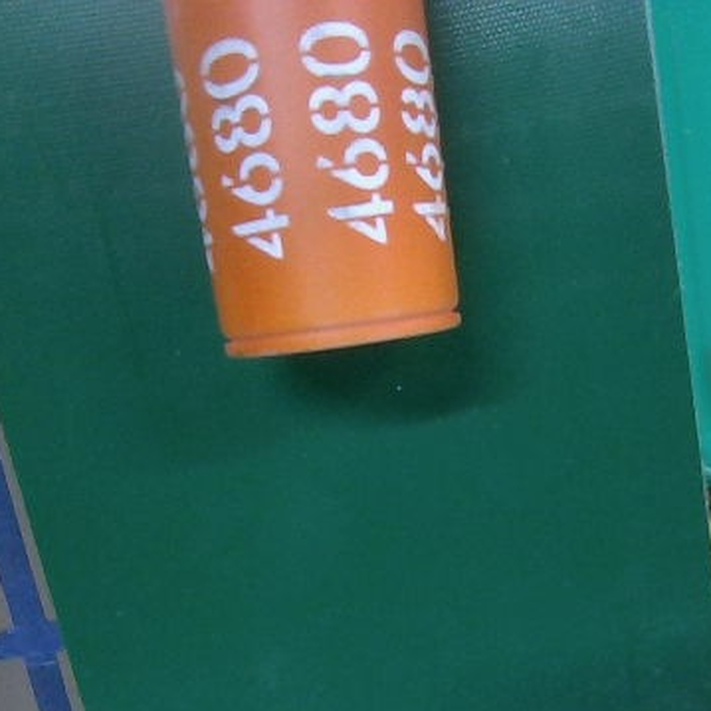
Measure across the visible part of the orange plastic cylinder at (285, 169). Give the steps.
True size ≈ 4.3 cm
Endpoints: (194, 181), (439, 150)
Size in pixels = √((439 - 194)² + (181 - 150)²) = 247 px
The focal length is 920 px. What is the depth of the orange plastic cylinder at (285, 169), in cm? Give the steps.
Distance = focal length · true size / size in pixels = 920 · 4.3 / 247 = 16.0 cm
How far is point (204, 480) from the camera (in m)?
0.202
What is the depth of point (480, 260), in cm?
19.4
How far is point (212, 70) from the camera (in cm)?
14.9
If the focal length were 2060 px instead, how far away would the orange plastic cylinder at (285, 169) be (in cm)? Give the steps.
Distance = focal length · true size / size in pixels = 2060 · 4.3 / 247 = 35.9 cm
